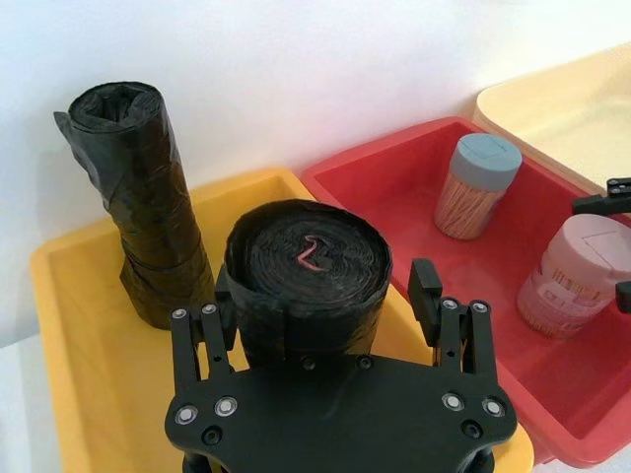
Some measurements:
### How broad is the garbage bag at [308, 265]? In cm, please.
5.1 cm.

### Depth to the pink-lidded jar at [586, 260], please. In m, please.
0.235 m.

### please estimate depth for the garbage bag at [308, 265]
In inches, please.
4.7 in.

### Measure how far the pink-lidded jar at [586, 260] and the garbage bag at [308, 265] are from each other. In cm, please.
20.3 cm.

